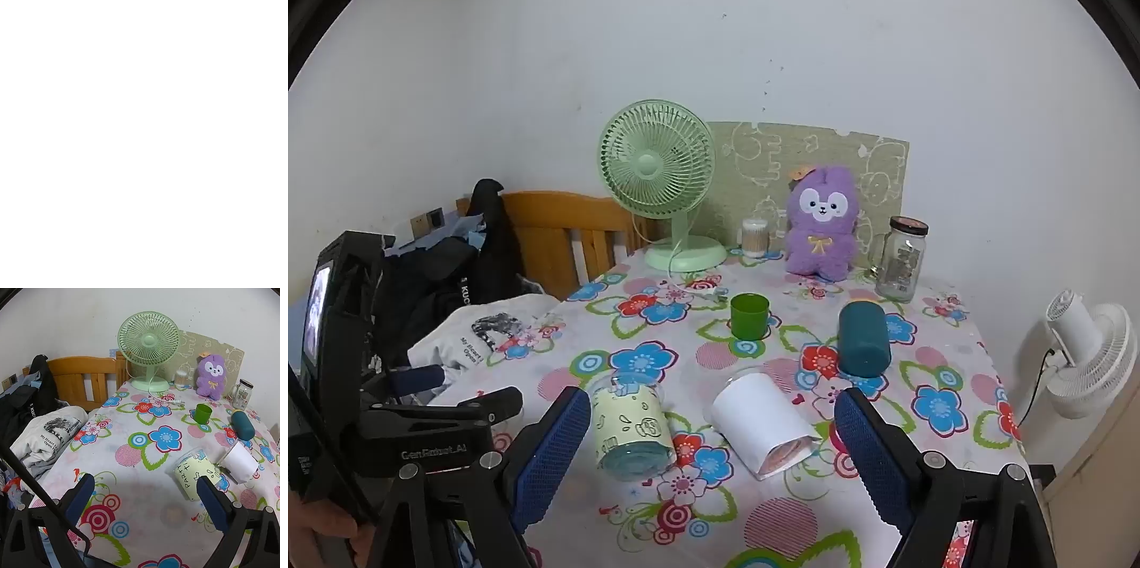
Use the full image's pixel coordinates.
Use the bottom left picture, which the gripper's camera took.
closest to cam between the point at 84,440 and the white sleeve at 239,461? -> the white sleeve at 239,461
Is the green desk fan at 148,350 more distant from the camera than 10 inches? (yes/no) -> yes
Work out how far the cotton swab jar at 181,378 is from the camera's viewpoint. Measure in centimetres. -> about 58.1 centimetres
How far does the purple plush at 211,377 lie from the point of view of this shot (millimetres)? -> about 490 millimetres
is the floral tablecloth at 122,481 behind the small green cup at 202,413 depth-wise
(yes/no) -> no
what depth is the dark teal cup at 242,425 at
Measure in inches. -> about 12.6 inches
